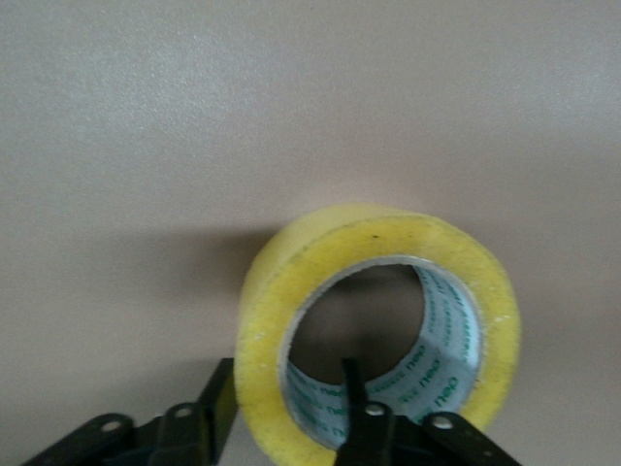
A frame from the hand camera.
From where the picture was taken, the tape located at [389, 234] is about 125 millimeters away.
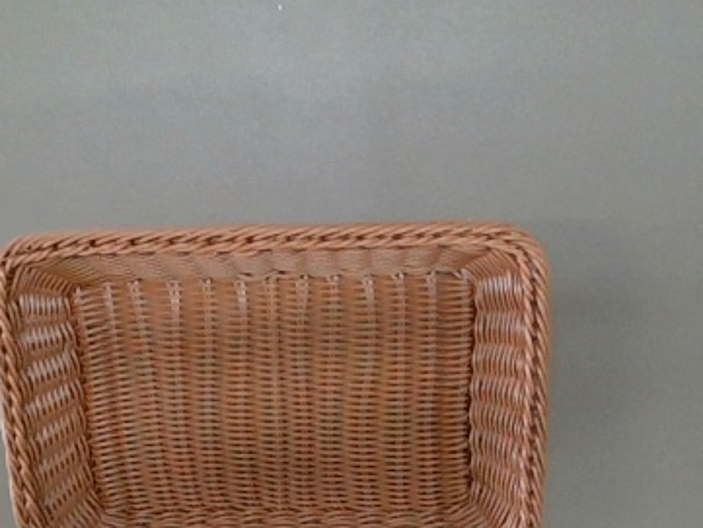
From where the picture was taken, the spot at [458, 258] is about 483 millimeters away.
